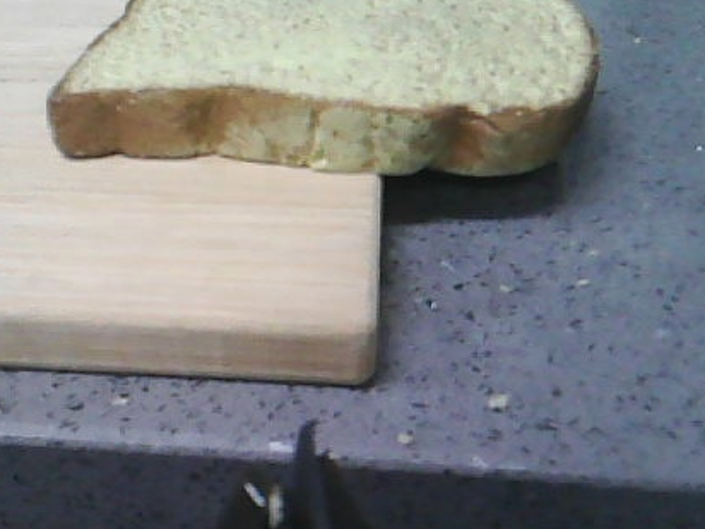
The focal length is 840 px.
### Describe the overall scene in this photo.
A slice of bread with a brown crust lies on a pale wooden board, sticking out past its right edge. The board sits on a speckled grey countertop. A dark, blurry pointed object is visible at the bottom of the view, in front of the counter's edge.

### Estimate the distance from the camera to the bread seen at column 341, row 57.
23.7cm

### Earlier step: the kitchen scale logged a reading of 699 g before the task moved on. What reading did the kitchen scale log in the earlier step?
699 g

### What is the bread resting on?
The bread is resting on a light wooden board, with one end hanging over the board's edge.

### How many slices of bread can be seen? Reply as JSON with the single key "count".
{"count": 1}

